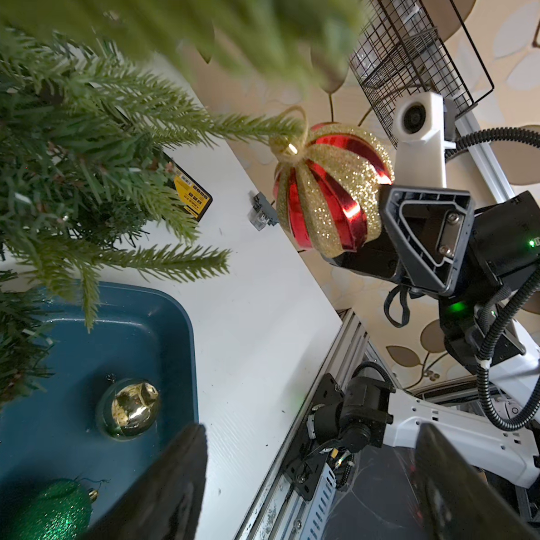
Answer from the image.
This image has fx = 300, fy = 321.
are my fingertips right of the glittery green ball at column 54, row 518? Write 1 for yes and 0 for no.
Answer:
1
To reach the shiny gold ball at column 127, row 410 in this image, which way should the glittery green ball at column 54, row 518 go vertically?
Answer:
up
Which way should someone move the shiny gold ball at column 127, row 410 so it appears centred left-to-right in the photo, with the camera unchanged?
Answer:
right
